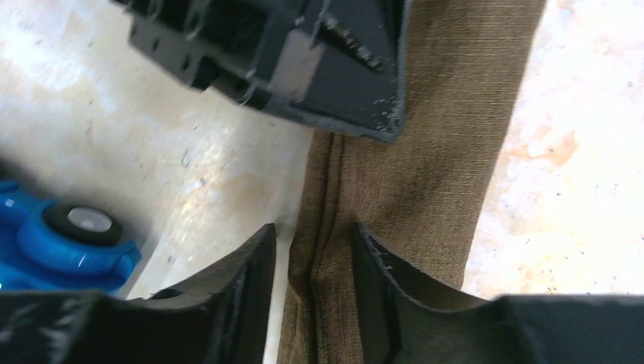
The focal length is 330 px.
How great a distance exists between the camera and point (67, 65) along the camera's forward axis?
0.128 metres

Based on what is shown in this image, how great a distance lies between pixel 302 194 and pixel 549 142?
12.8cm

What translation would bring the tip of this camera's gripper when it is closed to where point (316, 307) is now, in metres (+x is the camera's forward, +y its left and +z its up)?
(0.005, -0.001, -0.038)

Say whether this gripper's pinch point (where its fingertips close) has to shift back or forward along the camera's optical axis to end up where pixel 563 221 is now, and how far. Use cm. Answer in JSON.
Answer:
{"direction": "forward", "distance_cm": 2.5}

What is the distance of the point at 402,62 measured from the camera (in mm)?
112

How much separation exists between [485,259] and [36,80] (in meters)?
0.218

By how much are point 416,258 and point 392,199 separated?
2.9 centimetres

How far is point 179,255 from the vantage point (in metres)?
0.148

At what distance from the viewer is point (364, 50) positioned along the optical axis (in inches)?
3.62

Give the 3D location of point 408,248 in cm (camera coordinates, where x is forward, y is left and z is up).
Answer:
(14.8, -3.9, -2.9)

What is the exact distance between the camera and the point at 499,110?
135mm

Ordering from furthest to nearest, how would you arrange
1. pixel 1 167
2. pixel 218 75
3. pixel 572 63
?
1. pixel 572 63
2. pixel 1 167
3. pixel 218 75

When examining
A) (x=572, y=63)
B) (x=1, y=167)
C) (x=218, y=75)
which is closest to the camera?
(x=218, y=75)

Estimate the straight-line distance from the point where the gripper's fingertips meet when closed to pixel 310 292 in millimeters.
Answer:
30

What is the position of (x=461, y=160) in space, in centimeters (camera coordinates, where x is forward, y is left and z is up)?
(14.0, -5.9, 1.0)

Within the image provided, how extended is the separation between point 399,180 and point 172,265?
109mm

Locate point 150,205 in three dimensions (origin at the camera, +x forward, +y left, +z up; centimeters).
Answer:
(14.2, 7.5, -0.9)

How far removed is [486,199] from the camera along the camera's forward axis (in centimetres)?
16.5

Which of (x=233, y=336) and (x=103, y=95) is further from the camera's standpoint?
(x=103, y=95)

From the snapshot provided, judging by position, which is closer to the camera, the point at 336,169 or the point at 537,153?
the point at 336,169

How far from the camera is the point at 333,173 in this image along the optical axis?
0.144 m

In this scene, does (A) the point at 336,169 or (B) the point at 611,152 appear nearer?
(A) the point at 336,169

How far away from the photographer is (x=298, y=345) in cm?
15.6

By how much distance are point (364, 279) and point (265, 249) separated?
0.034 m

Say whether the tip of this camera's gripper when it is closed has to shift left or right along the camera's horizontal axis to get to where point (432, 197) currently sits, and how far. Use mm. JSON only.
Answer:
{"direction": "right", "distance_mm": 52}

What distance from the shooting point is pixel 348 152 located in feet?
0.469

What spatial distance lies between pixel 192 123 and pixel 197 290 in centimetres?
8.6
